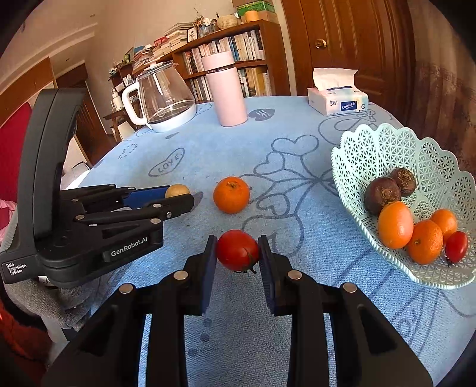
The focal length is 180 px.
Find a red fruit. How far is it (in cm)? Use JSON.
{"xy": [237, 250], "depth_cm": 10.6}
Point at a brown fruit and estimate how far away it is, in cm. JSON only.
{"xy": [382, 191], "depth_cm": 13.7}
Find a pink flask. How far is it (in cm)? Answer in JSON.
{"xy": [222, 73], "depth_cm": 29.6}
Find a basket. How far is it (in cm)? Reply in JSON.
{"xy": [367, 153], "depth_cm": 18.2}
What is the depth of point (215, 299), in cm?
13.4
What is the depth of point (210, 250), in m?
0.100
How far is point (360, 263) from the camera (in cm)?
12.4
